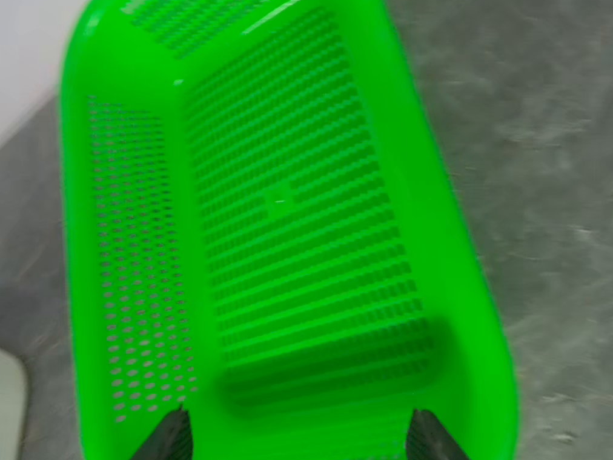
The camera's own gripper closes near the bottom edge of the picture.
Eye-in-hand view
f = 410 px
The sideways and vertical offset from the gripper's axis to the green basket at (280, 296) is 0.9 centimeters to the left and 11.9 centimeters down.
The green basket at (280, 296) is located 22.7 centimeters from the end effector's fingertips.
